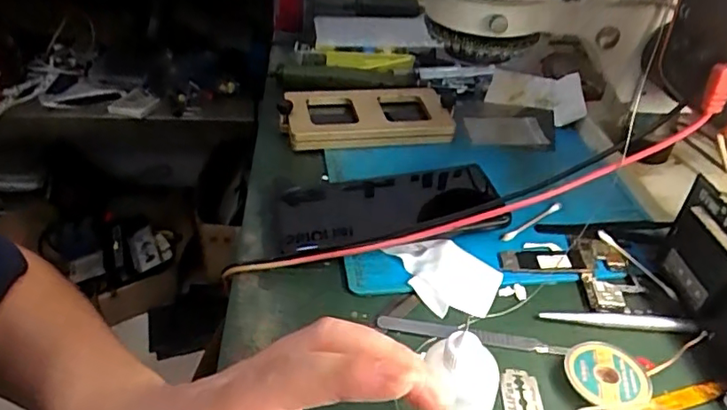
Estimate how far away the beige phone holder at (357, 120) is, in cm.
52.8
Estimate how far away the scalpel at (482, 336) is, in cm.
34.1
